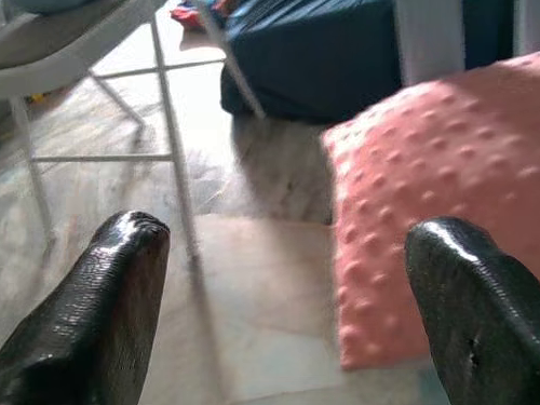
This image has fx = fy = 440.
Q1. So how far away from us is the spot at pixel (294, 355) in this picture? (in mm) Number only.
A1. 601

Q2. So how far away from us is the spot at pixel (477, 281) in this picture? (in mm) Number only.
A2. 72

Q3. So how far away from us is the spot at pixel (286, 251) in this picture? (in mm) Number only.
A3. 754

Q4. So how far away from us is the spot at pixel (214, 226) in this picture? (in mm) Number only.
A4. 844

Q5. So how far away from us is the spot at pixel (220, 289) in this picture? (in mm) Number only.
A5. 738

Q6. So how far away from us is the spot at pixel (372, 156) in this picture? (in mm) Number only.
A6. 297

